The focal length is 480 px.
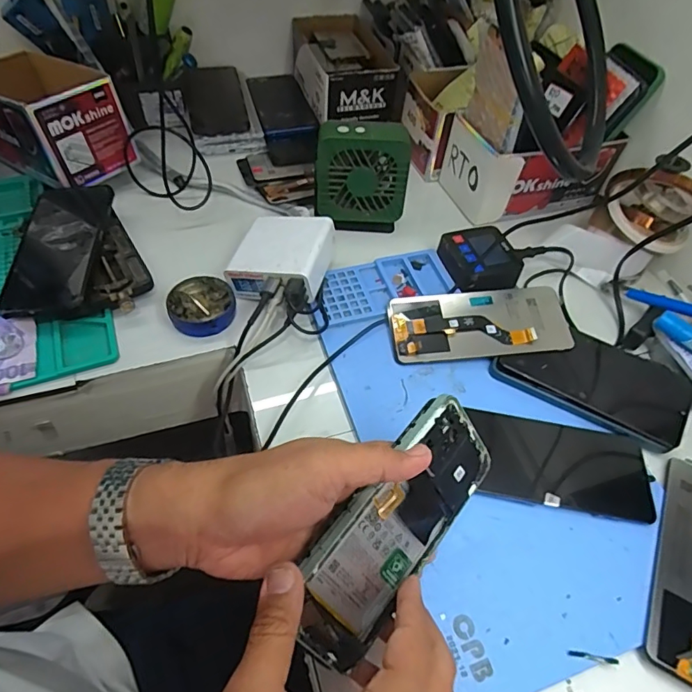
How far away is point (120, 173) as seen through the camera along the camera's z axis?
1.800ft

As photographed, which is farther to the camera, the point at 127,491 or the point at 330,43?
the point at 330,43

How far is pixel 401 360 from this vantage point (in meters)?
0.44

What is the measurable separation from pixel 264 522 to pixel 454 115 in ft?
1.67

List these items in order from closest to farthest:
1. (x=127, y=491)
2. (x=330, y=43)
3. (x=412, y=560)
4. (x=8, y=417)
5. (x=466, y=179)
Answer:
(x=127, y=491)
(x=412, y=560)
(x=8, y=417)
(x=466, y=179)
(x=330, y=43)

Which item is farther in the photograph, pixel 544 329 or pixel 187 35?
pixel 187 35

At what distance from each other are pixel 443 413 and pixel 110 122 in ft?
1.54

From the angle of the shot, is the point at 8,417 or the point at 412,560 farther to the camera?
the point at 8,417

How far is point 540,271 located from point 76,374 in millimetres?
473

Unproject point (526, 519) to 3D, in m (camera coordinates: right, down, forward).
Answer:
(0.137, 0.131, 0.365)

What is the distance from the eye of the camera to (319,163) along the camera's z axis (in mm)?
490

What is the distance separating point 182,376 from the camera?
454 millimetres

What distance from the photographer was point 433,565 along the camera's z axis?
33.9cm

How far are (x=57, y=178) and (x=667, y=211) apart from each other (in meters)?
0.63

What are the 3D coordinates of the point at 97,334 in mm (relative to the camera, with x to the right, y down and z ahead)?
(-228, -11, 442)

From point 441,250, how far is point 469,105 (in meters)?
0.17

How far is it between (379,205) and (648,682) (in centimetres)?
45.8

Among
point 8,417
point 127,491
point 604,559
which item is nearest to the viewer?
point 127,491

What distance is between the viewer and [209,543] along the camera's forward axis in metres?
0.24

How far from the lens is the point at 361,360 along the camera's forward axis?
438 millimetres

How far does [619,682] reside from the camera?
1.029 feet

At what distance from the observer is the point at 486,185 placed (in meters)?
0.55

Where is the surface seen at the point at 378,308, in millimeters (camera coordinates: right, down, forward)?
(32, -36, 471)
